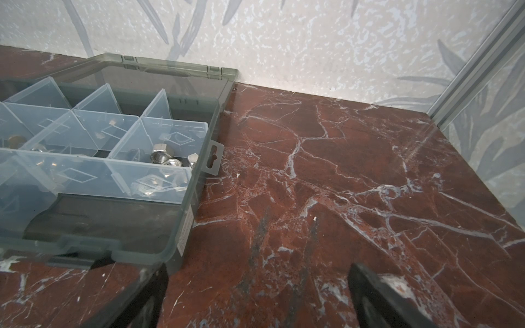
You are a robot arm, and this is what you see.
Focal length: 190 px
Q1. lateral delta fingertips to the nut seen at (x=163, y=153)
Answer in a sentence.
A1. In the left-right direction, the nut seen at (x=163, y=153) is displaced from the claw by 4.2 in left.

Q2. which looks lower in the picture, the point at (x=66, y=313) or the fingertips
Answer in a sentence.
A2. The point at (x=66, y=313) is lower in the picture.

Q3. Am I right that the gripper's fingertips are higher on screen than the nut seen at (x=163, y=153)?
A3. No.

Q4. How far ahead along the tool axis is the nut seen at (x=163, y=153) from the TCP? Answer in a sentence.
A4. In the pointing direction, the distance still to close between the jaws and the nut seen at (x=163, y=153) is 5.5 in.

